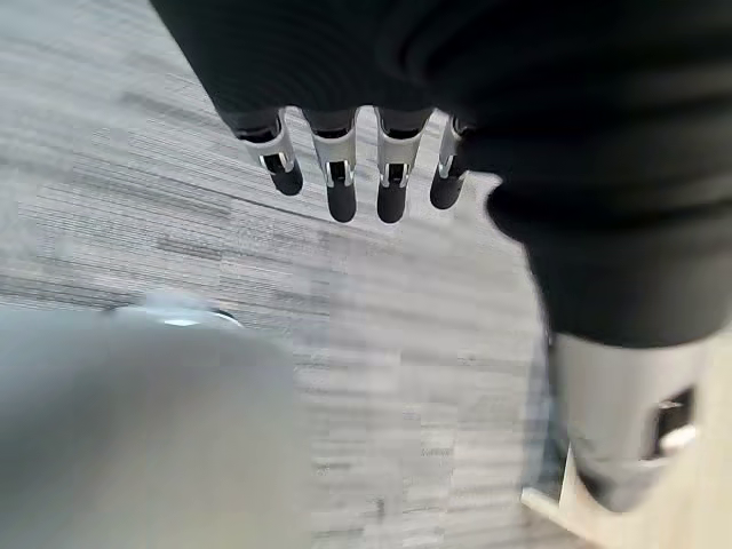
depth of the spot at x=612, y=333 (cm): 6.1
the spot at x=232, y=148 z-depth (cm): 55.7
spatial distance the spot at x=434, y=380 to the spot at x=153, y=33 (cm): 72.3
